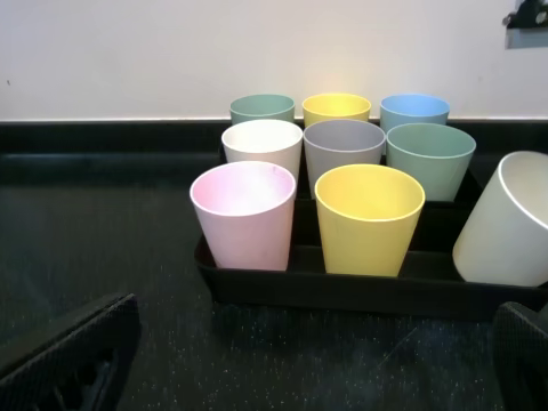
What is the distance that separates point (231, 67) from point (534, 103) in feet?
1.36

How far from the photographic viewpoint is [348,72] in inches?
19.10

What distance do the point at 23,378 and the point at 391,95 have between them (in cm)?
50.4

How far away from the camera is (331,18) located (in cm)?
45.4

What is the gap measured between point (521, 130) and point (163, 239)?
47.7 cm

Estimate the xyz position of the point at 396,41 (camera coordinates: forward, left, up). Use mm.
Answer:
(460, -156, 208)

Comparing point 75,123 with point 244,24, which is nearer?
point 244,24

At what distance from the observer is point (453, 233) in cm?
32.2

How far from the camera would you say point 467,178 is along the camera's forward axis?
0.35 metres

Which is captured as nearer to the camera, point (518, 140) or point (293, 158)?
point (293, 158)

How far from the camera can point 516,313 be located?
8.4 cm

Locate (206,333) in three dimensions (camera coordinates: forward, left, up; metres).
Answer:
(0.274, 0.049, -0.094)

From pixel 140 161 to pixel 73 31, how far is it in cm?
18.1

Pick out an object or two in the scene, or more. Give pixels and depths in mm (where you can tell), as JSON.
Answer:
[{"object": "pink cup", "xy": [243, 214]}, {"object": "black tray", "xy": [315, 293], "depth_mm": 275}, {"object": "yellow cup", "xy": [369, 217]}, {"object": "pale wall", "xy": [110, 57], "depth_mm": 501}, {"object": "white cup", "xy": [532, 223], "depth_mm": 203}]

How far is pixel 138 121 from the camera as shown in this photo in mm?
530

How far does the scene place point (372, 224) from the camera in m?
0.24

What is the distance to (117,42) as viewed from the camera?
1.608ft

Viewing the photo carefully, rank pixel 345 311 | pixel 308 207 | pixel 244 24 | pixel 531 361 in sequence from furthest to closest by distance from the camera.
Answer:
pixel 244 24, pixel 308 207, pixel 345 311, pixel 531 361
